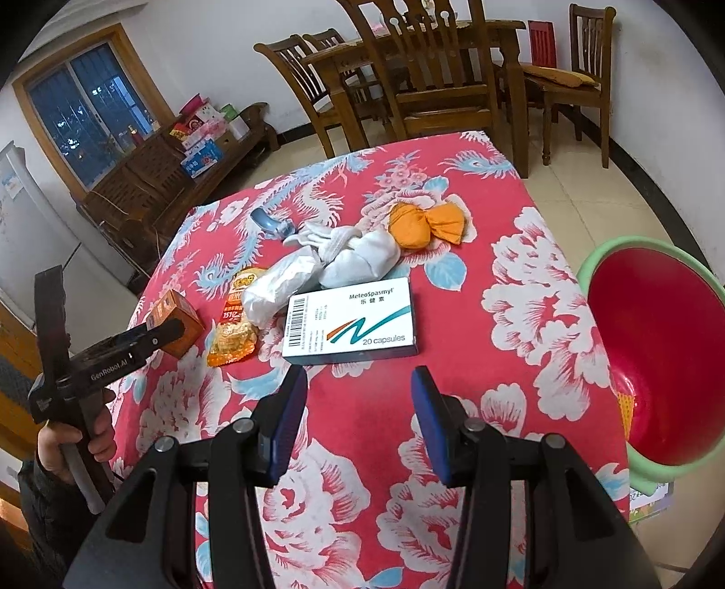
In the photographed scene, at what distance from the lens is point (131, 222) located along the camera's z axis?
3.667ft

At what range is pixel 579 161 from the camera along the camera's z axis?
1.028 meters

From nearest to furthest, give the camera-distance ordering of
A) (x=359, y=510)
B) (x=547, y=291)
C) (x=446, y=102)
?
(x=359, y=510)
(x=547, y=291)
(x=446, y=102)

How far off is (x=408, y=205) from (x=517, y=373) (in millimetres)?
162

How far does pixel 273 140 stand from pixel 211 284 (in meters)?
2.580

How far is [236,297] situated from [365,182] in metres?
0.207

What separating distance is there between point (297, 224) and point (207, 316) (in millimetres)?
147

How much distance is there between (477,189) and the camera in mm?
258

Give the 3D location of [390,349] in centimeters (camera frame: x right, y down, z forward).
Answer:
(1.7, 3.3, 16.7)

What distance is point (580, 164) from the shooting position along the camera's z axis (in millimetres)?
1009

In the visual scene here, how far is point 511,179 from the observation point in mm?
255

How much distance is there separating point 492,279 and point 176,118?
2943 millimetres

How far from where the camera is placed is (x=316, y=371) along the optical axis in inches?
7.51

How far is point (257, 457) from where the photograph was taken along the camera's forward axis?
0.216 feet

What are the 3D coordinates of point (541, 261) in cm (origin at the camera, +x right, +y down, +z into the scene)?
(13.8, -2.6, 18.4)

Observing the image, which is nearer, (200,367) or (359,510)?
(359,510)

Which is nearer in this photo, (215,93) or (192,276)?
(192,276)

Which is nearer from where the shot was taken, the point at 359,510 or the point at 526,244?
the point at 359,510

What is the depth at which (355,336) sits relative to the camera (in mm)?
174

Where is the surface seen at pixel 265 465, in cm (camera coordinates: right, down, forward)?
(-2.7, 4.8, 6.4)

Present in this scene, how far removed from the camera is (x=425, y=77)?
698mm

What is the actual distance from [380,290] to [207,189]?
1.973 metres

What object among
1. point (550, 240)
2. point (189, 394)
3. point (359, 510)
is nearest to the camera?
point (359, 510)
